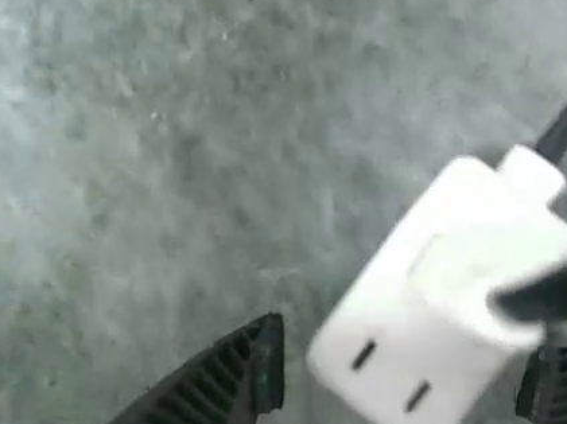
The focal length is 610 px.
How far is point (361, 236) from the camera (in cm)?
12.7
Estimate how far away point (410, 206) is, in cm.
12.5
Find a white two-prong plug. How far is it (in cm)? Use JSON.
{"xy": [412, 343], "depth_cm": 12.1}
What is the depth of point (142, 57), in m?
0.127
